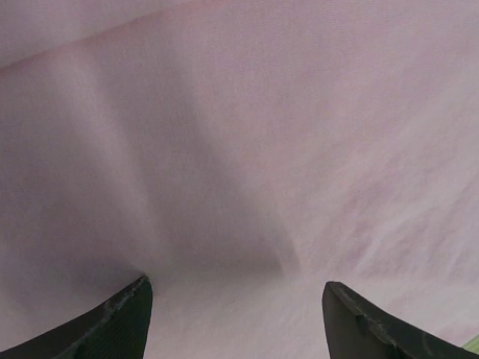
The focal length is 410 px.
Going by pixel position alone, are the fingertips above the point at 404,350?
Yes.
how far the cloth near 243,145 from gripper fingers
5.1 cm.
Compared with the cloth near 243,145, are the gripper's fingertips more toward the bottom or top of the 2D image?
Bottom.
